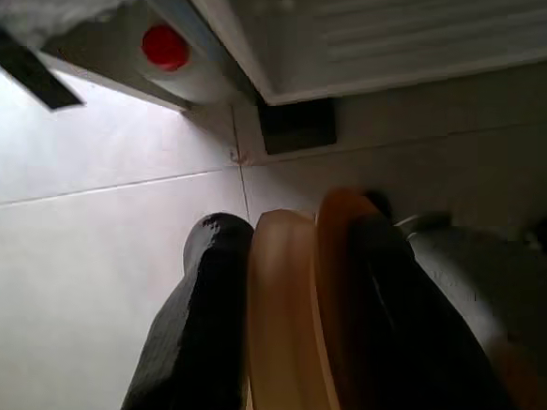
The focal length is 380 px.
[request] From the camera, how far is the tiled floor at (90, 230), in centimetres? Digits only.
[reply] 69.5
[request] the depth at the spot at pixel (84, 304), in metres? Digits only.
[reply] 0.712
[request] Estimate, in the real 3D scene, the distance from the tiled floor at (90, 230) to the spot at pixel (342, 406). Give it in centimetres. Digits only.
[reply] 72.2
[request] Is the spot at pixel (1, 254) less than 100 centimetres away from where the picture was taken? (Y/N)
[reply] Y
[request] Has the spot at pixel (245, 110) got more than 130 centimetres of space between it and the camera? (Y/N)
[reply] N
